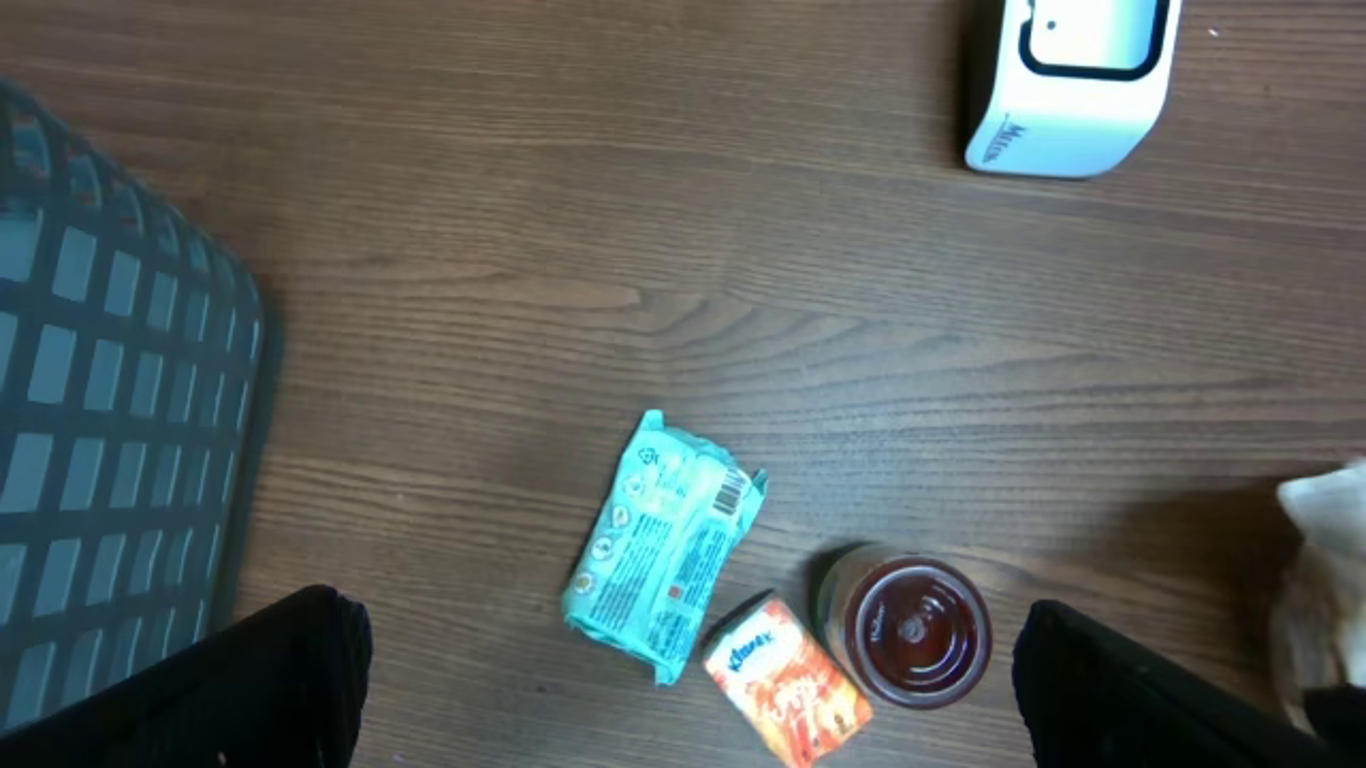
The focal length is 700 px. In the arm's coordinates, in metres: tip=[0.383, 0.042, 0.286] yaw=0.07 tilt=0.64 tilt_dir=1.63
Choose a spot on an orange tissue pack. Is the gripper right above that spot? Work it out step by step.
Orange tissue pack: at (771, 668)
Spot straight below the gripper: (678, 545)
Gap right in the image ≈ 0.047 m
Gap up in the image ≈ -0.060 m
Image right, in the arm's axes = (cos(yaw), sin(yaw)) = (cos(0.07), sin(0.07)) = (0.998, 0.070)
Image up, in the arm's axes = (-sin(yaw), cos(yaw)) = (-0.070, 0.998)
Move = gap right × image right + gap up × image up = 0.047 × (0.998, 0.070) + (-0.060) × (-0.070, 0.998) = (0.051, -0.057) m
Target = tip + move = (0.383, 0.042) + (0.051, -0.057) = (0.434, -0.015) m
Distance to move = √(0.051² + (-0.057)²) = 0.076 m
Lined up (within 0.02 m)? 0.076 ≥ 0.02, so no
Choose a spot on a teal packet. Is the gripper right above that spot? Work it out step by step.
Teal packet: at (686, 500)
Spot straight below the gripper: (678, 545)
Gap right in the image ≈ 0.004 m
Gap up in the image ≈ 0.023 m
Image right, in the arm's axes = (cos(yaw), sin(yaw)) = (cos(0.07), sin(0.07)) = (0.998, 0.070)
Image up, in the arm's axes = (-sin(yaw), cos(yaw)) = (-0.070, 0.998)
Move = gap right × image right + gap up × image up = 0.004 × (0.998, 0.070) + 0.023 × (-0.070, 0.998) = (0.002, 0.023) m
Target = tip + move = (0.383, 0.042) + (0.002, 0.023) = (0.385, 0.065) m
Distance to move = √(0.002² + 0.023²) = 0.023 m
Lined up (within 0.02 m)? 0.023 ≥ 0.02, so no
